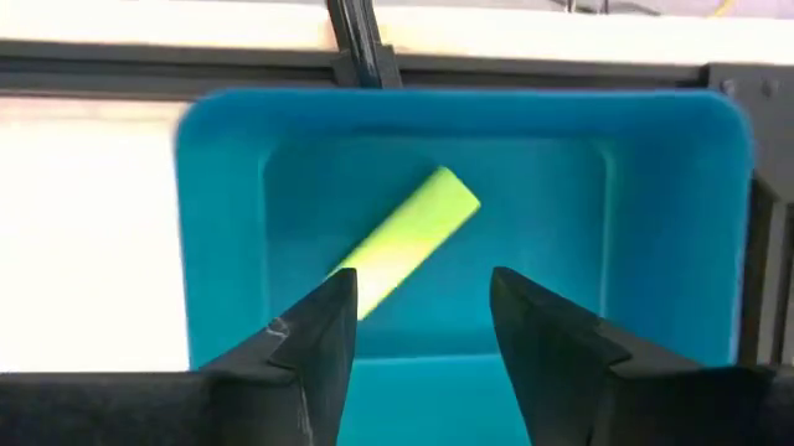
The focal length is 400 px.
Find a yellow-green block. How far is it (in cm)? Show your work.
Location: (410, 238)
Edges: (383, 222), (422, 262)
Size in the image = √((422 - 383)² + (262 - 222)²) = 56 px
Real size ≈ 2.6 cm
Depth = focal length × real size / size in the image = 400 × 2.6 / 56 = 18.6 cm
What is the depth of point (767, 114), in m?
0.179
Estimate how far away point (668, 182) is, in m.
0.166
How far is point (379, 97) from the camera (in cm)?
12.9
